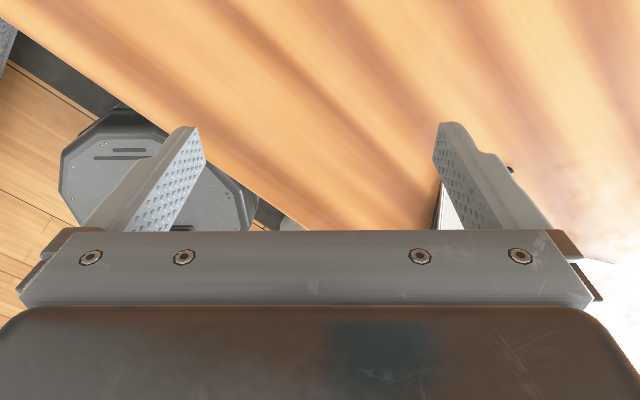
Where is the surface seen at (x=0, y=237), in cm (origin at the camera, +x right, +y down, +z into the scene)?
(-132.2, 15.5, 140.6)

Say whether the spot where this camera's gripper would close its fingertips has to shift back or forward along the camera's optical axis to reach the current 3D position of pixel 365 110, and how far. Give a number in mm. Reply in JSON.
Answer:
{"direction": "forward", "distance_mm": 60}

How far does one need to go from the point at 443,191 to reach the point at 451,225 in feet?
0.09

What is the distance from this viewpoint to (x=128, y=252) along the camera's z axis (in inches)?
2.96

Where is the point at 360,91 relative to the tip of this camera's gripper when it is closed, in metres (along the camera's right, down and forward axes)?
(0.027, -0.041, 0.053)

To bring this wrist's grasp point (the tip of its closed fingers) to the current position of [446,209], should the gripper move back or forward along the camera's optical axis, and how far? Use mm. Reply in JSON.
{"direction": "forward", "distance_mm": 93}

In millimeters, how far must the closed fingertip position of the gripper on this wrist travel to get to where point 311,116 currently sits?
70

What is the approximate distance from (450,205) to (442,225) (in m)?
0.02

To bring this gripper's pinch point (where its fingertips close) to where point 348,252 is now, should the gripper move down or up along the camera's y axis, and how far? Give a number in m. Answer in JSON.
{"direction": "down", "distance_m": 0.038}

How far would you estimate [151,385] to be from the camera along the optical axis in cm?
5.2

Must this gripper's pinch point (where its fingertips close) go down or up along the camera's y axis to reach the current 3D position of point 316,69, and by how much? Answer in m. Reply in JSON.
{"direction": "up", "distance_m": 0.052}

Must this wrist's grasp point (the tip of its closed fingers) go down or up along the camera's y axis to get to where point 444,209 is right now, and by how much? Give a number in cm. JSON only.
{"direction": "down", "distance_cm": 3.4}

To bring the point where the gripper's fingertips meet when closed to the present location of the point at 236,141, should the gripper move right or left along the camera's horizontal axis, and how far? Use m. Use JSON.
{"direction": "left", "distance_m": 0.057}

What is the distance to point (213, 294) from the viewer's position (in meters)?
0.07

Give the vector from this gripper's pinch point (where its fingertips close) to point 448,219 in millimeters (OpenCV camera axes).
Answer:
(99, 42, 96)

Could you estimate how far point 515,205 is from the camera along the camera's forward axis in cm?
10.3

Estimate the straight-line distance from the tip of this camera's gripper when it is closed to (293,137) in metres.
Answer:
0.08

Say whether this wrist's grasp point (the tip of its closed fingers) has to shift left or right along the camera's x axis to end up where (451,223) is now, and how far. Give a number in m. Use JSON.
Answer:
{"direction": "right", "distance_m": 0.101}

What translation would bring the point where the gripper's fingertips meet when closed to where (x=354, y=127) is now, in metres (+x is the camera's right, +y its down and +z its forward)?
(0.025, -0.022, 0.068)
